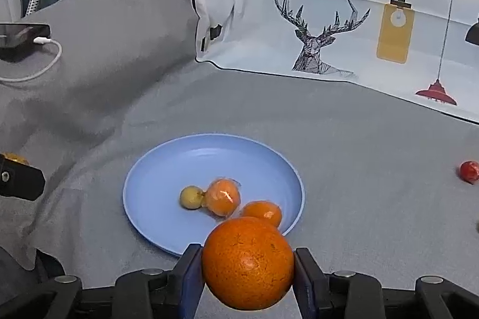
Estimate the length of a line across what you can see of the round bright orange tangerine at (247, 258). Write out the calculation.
Actual size ≈ 3.2 cm
Edges: (247, 216), (247, 310)
Size in pixels = 310 − 216 = 94 px
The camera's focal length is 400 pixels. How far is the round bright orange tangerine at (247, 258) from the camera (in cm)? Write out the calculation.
Distance from the camera = focal length × actual size ÷ size in pixels = 400 × 3.2 ÷ 94 = 13.6 cm
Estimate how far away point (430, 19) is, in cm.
66.1
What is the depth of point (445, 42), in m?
0.663
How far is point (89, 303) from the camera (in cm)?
8.6
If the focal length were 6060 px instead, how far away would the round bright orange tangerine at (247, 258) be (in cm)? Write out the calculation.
Distance from the camera = focal length × actual size ÷ size in pixels = 6060 × 3.2 ÷ 94 = 206.3 cm
